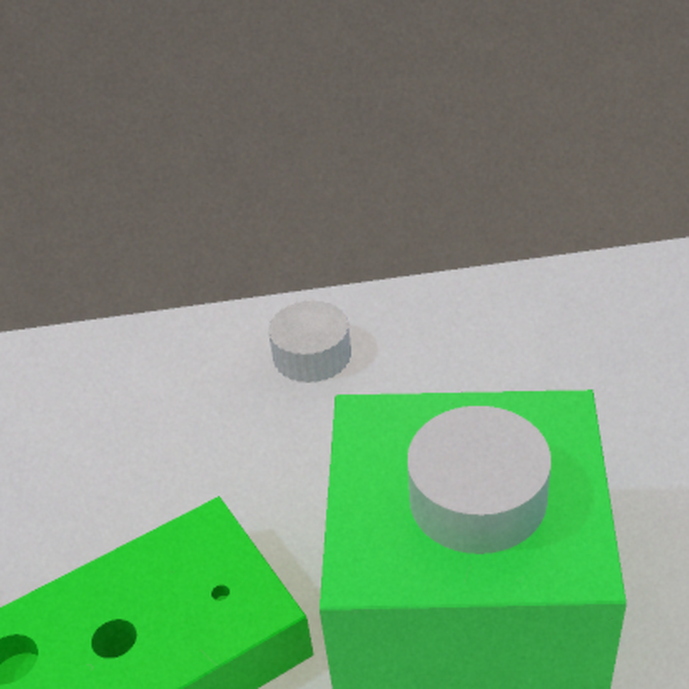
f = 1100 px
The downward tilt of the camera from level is 43°.
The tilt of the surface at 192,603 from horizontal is 0°.
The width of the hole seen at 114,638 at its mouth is 1.2 centimeters.
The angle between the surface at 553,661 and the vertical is 0°.
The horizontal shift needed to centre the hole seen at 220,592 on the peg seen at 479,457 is 6.9 centimeters.
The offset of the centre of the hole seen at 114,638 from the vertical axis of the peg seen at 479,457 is 9.6 centimeters.
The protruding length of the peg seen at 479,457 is 1.5 centimeters.
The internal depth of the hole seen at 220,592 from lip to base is 0.5 centimeters.
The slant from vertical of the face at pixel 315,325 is 90°.
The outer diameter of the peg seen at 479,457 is 3.4 centimeters.
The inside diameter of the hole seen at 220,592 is 0.5 centimeters.
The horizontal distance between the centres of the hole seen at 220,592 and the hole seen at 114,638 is 2.9 centimeters.
